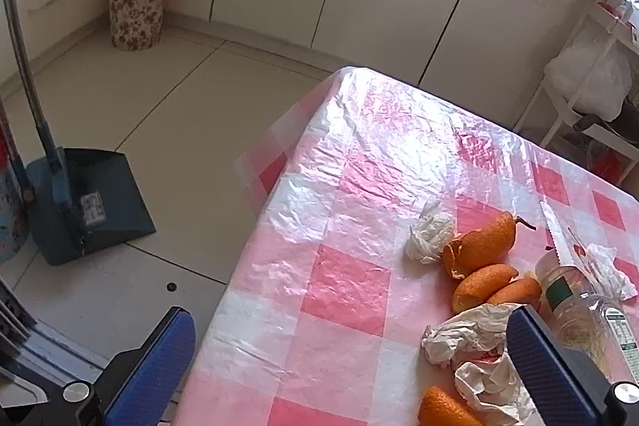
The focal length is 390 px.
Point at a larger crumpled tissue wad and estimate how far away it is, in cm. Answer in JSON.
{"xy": [485, 360], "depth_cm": 22.0}
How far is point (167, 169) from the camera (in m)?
0.809
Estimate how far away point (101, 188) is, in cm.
70.0
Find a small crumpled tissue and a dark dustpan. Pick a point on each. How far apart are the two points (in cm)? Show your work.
Small crumpled tissue: at (431, 232), depth ≈ 29.1 cm
Dark dustpan: at (93, 202), depth ≈ 67.1 cm
Difference in the image plane ≈ 58.3 cm
Depth difference = 67.1 − 29.1 = 38.0 cm
Straight-line distance = √(difference in the image plane² + depth difference²) = √(58.3² + 38.0²) = 69.6 cm
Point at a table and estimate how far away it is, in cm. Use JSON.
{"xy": [327, 316], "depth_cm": 23.4}
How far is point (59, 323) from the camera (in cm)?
51.0
